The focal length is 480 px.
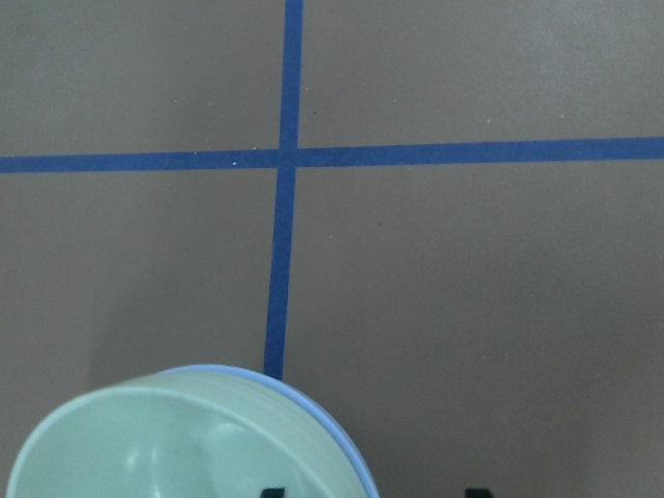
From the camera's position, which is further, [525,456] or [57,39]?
[57,39]

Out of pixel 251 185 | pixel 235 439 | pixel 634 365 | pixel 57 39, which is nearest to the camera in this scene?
pixel 634 365

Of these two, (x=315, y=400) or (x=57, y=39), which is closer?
(x=315, y=400)

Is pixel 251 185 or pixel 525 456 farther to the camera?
pixel 251 185

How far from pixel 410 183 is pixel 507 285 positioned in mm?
65

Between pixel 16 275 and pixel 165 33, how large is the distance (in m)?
0.162

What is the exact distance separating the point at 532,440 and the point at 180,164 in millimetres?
219

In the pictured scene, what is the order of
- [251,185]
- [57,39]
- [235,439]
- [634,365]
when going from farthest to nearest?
[57,39] → [251,185] → [235,439] → [634,365]

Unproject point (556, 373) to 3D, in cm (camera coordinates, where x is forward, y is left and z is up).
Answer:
(20.8, -9.7, -5.4)

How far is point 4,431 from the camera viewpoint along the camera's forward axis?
26.1cm

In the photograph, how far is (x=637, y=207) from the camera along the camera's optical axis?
0.690 ft

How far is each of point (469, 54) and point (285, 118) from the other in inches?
3.81

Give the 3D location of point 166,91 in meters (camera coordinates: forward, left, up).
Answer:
(0.270, 0.093, 0.088)

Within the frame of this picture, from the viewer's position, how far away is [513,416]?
8.24 inches

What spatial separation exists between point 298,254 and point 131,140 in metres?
0.119

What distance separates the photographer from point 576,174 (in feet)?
0.714

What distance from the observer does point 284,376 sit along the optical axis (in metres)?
0.232

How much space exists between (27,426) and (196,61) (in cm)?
21.9

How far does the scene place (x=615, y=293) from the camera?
20.7cm

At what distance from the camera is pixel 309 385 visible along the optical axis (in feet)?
0.752

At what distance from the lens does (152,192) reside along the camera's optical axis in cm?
26.3

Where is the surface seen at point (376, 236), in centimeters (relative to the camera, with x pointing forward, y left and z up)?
(23.3, -2.1, 0.6)

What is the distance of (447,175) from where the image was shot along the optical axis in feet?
0.754
